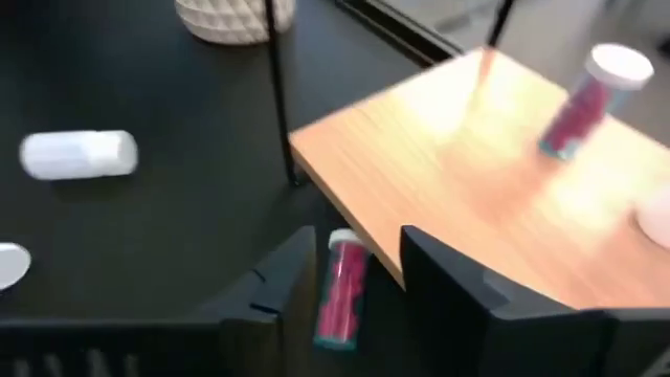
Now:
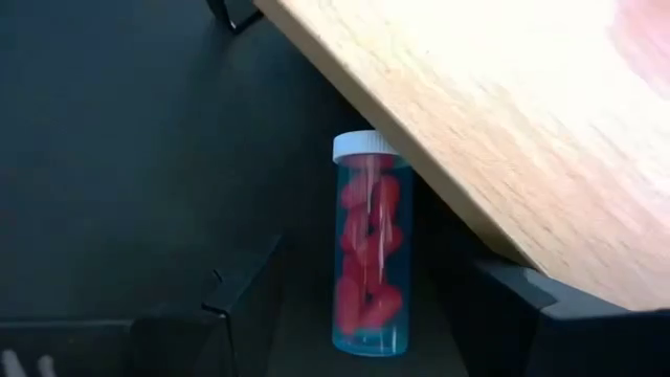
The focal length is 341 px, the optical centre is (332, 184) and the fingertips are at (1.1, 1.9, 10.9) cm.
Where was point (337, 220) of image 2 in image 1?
[327, 279]
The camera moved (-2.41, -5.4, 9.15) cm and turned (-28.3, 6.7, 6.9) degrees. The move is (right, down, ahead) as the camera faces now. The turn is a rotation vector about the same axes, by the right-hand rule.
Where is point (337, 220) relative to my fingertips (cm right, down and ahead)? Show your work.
Same point in image 1: (327, 279)
Lens distortion: small
Without the rotation = (327, 279) rotated by (28.3, -6.7, -6.9) degrees = (288, 110)
Parallax in y = 110 - 220 = -110 px
Pixels from centre = 110 - 184 = -74 px
Depth = (focal length * move down - pixels from centre * move ahead) / parallax = (341 * (-5.4) - (-74) * 9.15) / (-110) = (-1841.4 - (-677.1)) / (-110) = -1164.3 / (-110) = 10.6 cm
Right of the camera = (x - centre x) * depth / focal length = (337 - 332) * 10.6 / 341 = 0.2 cm
Down from the camera = (y - centre y) * depth / focal length = (220 - 184) * 10.6 / 341 = 1.1 cm
Offset = (right, down, depth) - fingertips = (0.2, 1.1, 10.6) - (1.1, 1.9, 10.9) = (-0.9, -0.8, -0.3) cm
Between the fingers? yes
